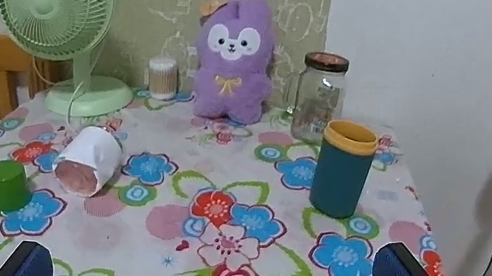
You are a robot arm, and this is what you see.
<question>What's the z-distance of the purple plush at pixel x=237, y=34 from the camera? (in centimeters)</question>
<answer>66.5</answer>
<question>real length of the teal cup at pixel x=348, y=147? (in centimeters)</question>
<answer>11.9</answer>
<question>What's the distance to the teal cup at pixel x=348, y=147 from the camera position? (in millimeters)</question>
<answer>419</answer>
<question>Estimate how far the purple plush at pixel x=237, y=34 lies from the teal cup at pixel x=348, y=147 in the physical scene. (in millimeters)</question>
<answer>331</answer>
